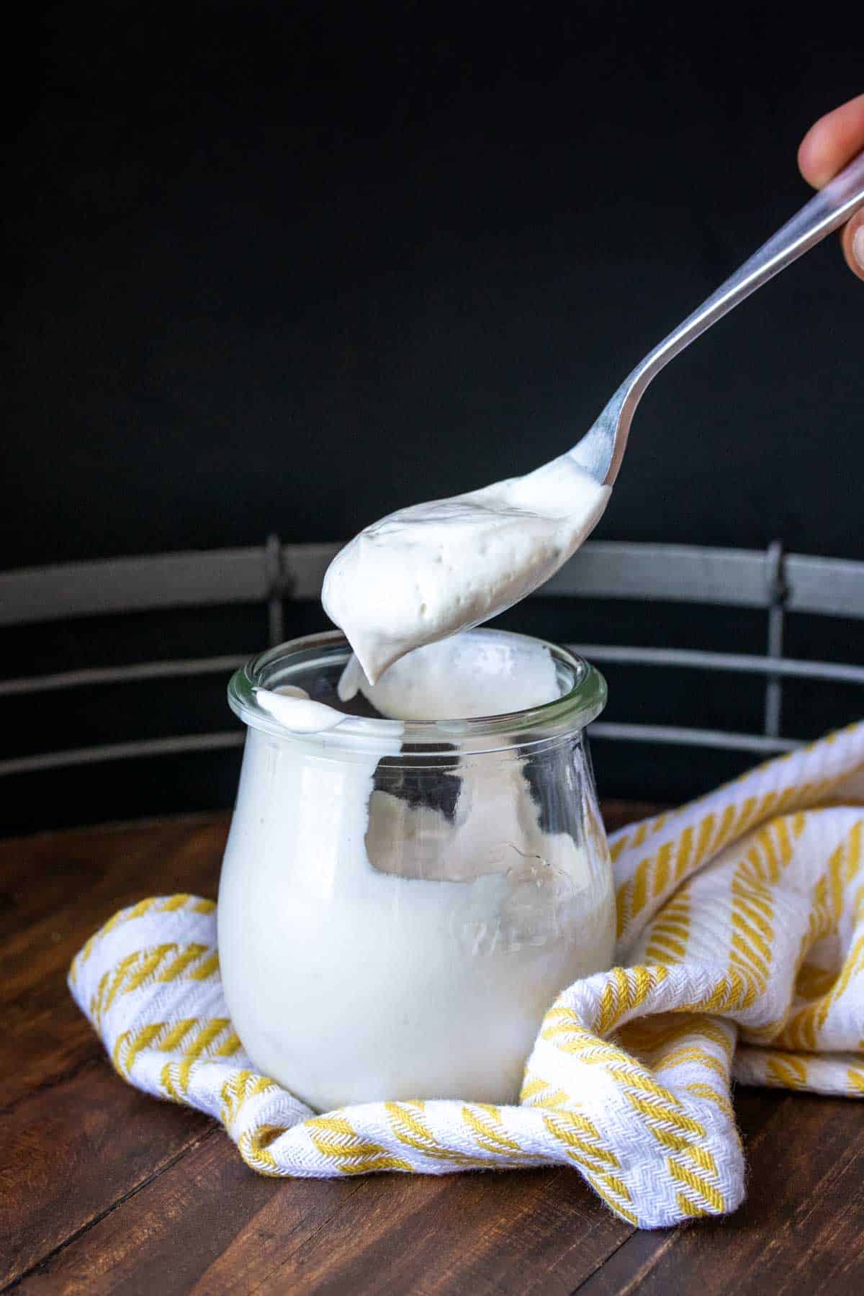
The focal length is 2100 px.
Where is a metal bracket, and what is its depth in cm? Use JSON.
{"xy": [775, 634], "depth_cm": 57.3}
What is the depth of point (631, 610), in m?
0.660
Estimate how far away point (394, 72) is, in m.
0.607
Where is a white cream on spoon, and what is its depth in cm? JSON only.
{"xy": [456, 560], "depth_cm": 37.2}
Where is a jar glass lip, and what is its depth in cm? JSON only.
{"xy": [415, 732], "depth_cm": 36.4}
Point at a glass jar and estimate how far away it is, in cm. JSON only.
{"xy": [408, 885], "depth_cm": 36.7}
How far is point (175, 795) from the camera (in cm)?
66.8
